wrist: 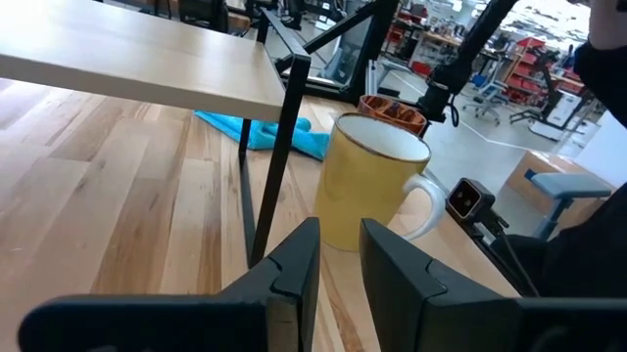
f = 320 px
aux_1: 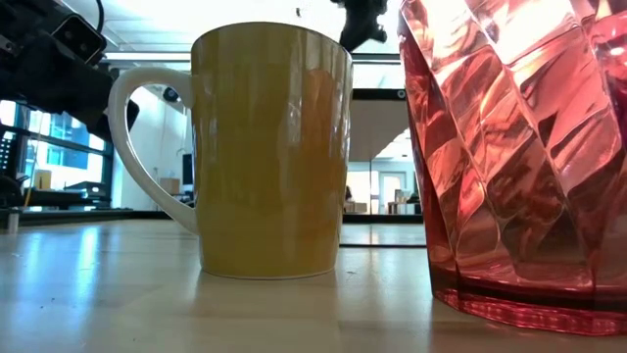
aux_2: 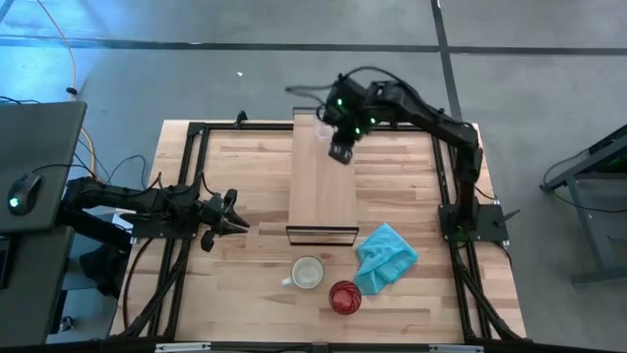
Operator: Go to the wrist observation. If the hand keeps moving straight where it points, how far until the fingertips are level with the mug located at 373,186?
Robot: 162mm
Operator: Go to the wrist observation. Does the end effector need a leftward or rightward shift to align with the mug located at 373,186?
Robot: right
